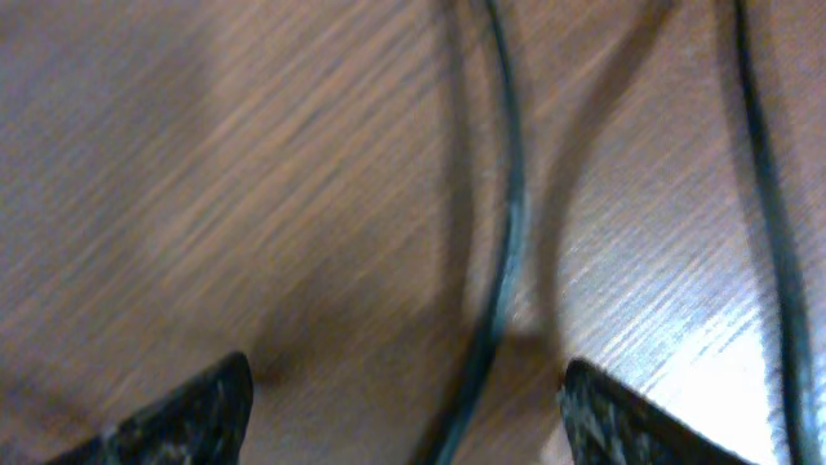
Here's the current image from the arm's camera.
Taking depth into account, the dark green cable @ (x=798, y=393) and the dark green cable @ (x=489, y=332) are 3.0 inches apart.
